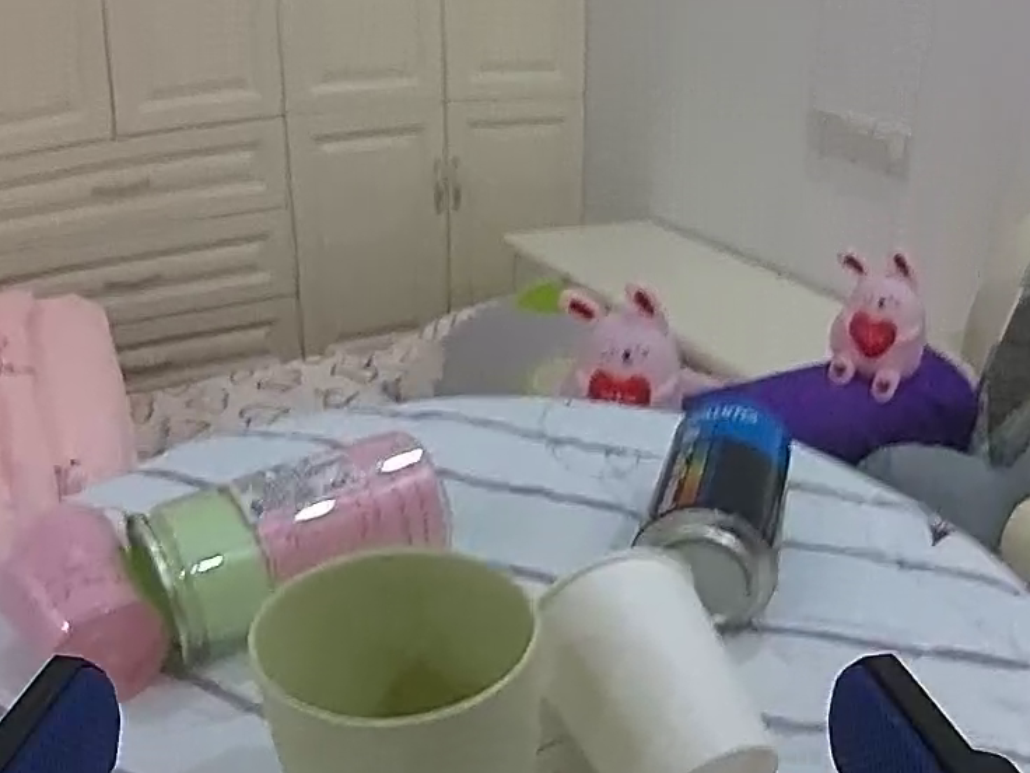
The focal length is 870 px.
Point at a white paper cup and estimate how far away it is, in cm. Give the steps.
Pixel: (638, 678)
Opposite edges: (572, 735), (729, 657)
Span in the image = sqrt((729 - 572)^2 + (735 - 657)^2) = 175 px
Physical span: about 5.9 cm
Distance = focal length * physical span / span in the image = 870 * 5.9 / 175 = 29.3 cm
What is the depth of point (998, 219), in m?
1.107
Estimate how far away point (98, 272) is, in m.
1.851
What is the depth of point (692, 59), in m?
1.720
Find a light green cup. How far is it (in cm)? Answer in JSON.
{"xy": [398, 665], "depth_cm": 26.9}
